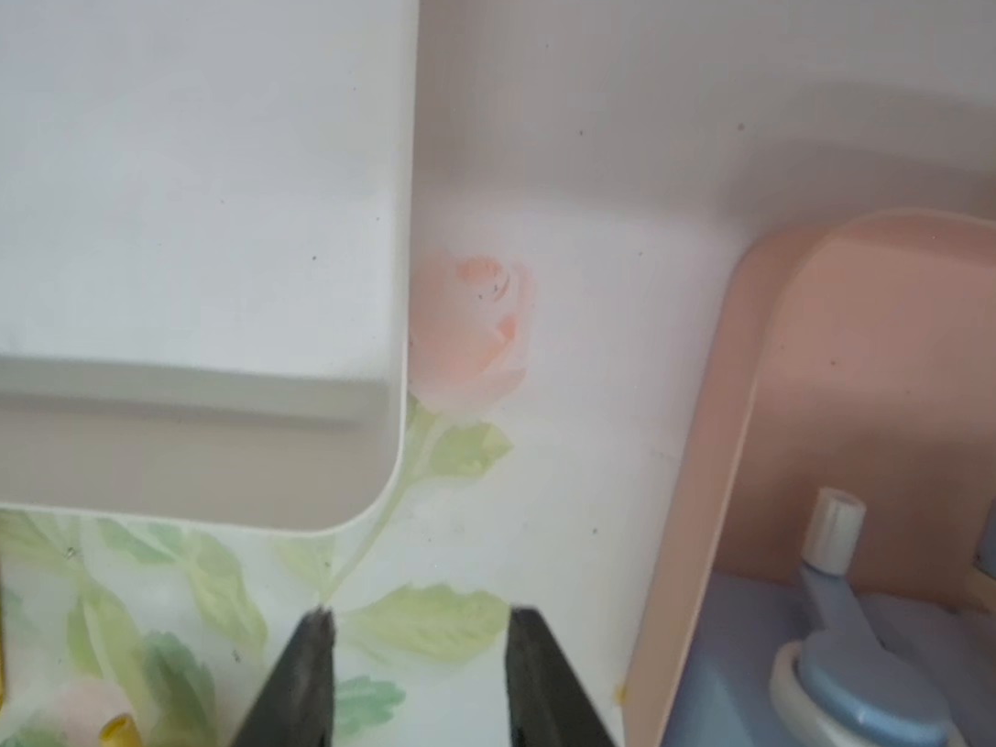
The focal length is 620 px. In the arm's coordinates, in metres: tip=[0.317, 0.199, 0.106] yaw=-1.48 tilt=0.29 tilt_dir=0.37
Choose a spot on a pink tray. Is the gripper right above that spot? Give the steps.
Pink tray: at (935, 358)
Where the gripper would land: (449, 395)
Error right in the picture ≈ 0.139 m
Error up in the picture ≈ 0.015 m
Picture right, in the arm's axes = (cos(yaw), sin(yaw)) = (cos(-1.48), sin(-1.48)) = (0.091, -0.996)
Picture up, in the arm's axes = (-sin(yaw), cos(yaw)) = (0.996, 0.091)
Move = error right × picture right + error up × picture up = 0.139 × (0.091, -0.996) + 0.015 × (0.996, 0.091) = (0.028, -0.137) m
Goal = tip + move = (0.317, 0.199) + (0.028, -0.137) = (0.345, 0.062) m
Distance to move = √(0.028² + (-0.137)²) = 0.140 m
Lined up (within 0.02 m)? 0.140 ≥ 0.02, so no
